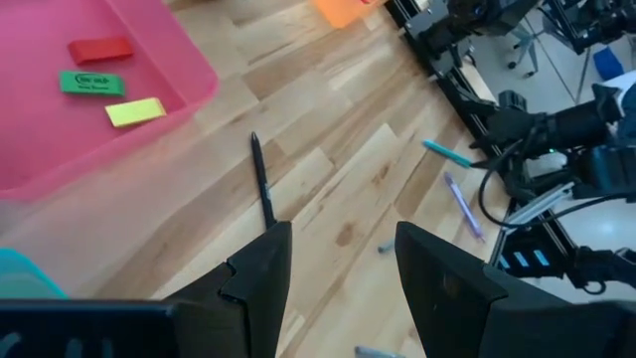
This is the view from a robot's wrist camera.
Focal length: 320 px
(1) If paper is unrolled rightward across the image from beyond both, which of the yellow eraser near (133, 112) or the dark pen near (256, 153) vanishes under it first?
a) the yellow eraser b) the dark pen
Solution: a)
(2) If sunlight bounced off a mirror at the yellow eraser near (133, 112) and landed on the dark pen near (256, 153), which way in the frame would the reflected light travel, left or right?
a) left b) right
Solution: b)
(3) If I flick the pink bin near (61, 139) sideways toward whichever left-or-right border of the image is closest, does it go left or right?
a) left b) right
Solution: a)
